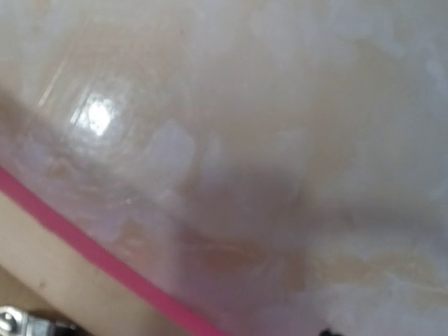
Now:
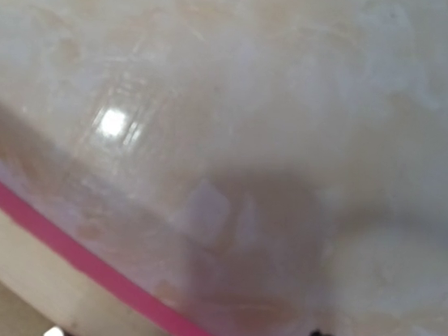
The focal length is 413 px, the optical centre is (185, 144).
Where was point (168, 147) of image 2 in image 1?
[135, 88]
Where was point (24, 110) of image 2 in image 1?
out of view
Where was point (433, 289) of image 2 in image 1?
[404, 234]
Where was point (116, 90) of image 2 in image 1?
[84, 33]
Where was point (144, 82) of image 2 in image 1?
[112, 26]
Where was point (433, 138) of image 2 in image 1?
[399, 84]
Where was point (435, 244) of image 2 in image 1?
[404, 188]
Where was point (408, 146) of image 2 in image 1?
[374, 91]
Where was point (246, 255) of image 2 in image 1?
[212, 195]
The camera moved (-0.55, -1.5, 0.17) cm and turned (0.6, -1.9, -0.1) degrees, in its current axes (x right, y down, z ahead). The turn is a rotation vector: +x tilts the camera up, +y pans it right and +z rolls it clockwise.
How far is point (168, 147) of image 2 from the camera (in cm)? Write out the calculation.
In image 1: (135, 88)
Lens distortion: small
Corrected for the turn = (135, 88) rotated by (-0.6, 1.9, 0.1) degrees = (149, 93)
Shift in y = 93 - 147 = -54 px
Pixels from centre = 93 - 144 = -51 px
Depth = (focal length * move down - pixels from centre * move ahead) / shift = (413 * (-1.5) - (-51) * 0.17) / (-54) = (-619.5 - (-8.67)) / (-54) = -610.83 / (-54) = 11.3 cm
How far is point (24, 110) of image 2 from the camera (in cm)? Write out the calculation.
In image 1: out of view, so can't triangulate
Estimated depth ≈ 11.2 cm
